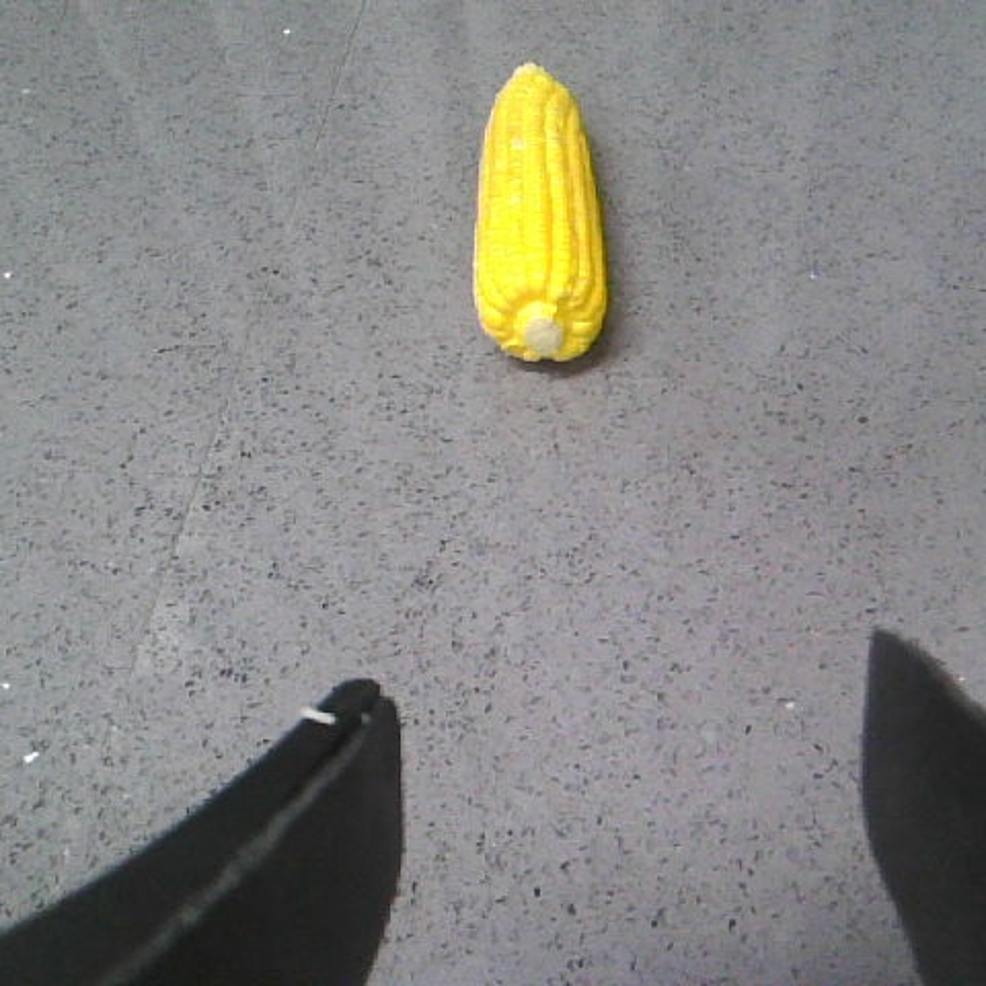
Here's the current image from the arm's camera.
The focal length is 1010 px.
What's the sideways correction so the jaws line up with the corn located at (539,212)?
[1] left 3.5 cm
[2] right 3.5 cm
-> [1] left 3.5 cm
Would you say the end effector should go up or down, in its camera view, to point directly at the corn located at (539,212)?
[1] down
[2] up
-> [2] up
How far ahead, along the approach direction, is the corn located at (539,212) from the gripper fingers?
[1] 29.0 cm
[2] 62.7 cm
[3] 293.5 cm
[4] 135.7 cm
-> [1] 29.0 cm
